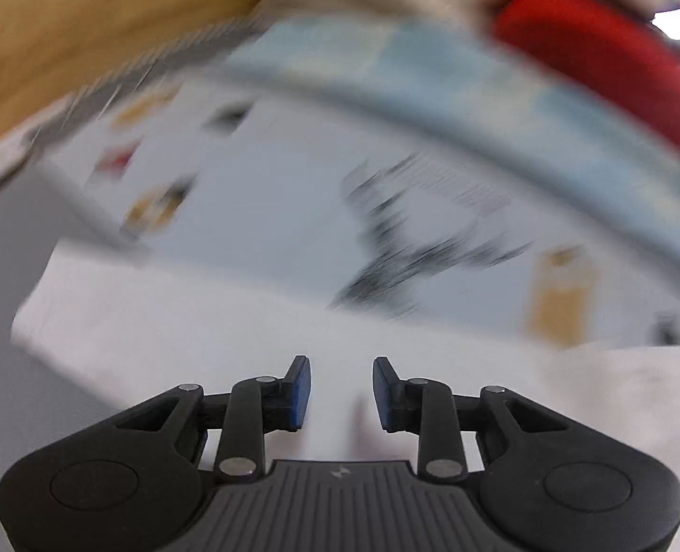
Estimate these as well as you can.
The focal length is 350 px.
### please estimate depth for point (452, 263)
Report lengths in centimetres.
31.3 cm

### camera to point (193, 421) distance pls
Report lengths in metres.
0.081 m

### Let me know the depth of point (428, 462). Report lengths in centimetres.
6.2 cm

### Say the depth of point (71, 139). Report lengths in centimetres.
42.6 cm

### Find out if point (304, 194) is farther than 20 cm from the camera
Yes

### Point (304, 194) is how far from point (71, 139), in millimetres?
442 mm

